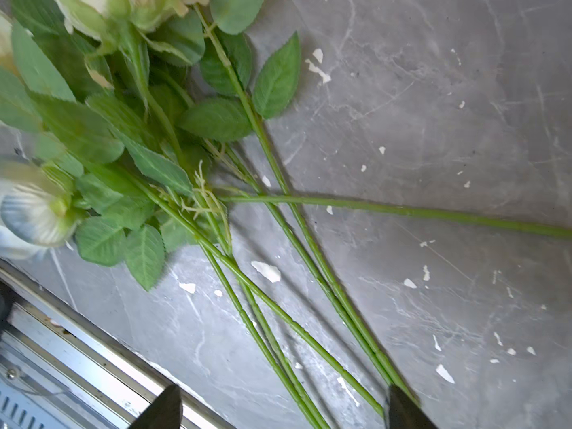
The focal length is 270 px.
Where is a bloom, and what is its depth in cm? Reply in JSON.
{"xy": [25, 219], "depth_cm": 19.0}
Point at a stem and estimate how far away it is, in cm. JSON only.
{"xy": [546, 229], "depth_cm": 19.1}
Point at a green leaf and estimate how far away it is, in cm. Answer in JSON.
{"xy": [274, 89], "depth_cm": 19.4}
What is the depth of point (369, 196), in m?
0.207
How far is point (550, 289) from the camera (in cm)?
19.4
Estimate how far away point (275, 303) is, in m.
0.213
